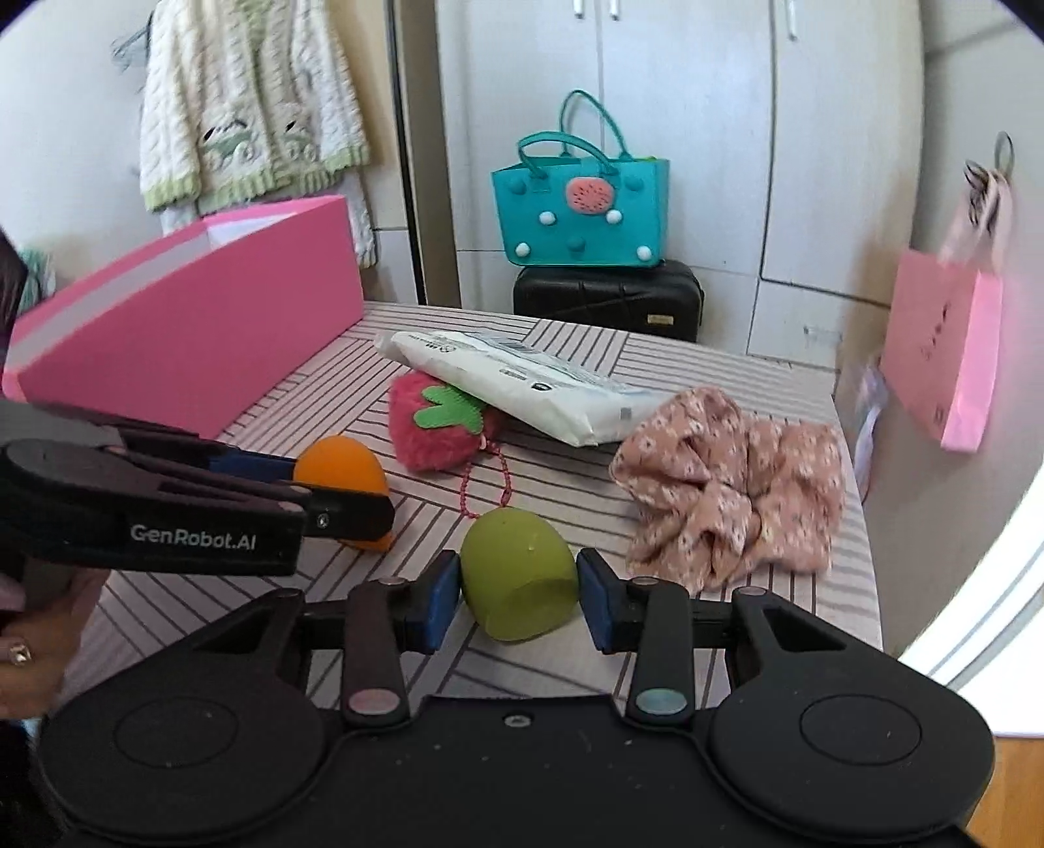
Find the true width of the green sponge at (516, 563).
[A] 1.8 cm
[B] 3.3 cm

[B] 3.3 cm

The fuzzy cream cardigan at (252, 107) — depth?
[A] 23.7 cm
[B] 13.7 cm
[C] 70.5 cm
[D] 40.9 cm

[C] 70.5 cm

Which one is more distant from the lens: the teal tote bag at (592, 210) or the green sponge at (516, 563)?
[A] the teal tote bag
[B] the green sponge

[A] the teal tote bag

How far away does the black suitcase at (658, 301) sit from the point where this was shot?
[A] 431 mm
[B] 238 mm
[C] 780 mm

[C] 780 mm

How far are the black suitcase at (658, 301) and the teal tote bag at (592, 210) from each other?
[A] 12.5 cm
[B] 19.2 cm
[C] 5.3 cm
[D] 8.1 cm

[B] 19.2 cm

